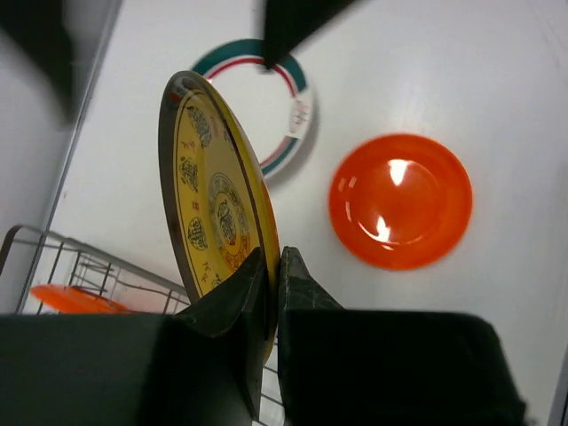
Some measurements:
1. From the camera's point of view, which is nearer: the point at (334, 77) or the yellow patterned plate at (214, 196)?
The yellow patterned plate at (214, 196)
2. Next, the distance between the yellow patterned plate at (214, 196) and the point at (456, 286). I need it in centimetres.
29.1 centimetres
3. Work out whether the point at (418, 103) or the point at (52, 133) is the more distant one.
The point at (52, 133)
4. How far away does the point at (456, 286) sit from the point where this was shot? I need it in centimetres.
36.4 centimetres
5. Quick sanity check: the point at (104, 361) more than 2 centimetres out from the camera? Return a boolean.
True
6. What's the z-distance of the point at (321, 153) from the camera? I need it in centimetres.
42.7 centimetres
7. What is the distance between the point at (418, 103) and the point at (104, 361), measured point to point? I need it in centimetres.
43.1 centimetres
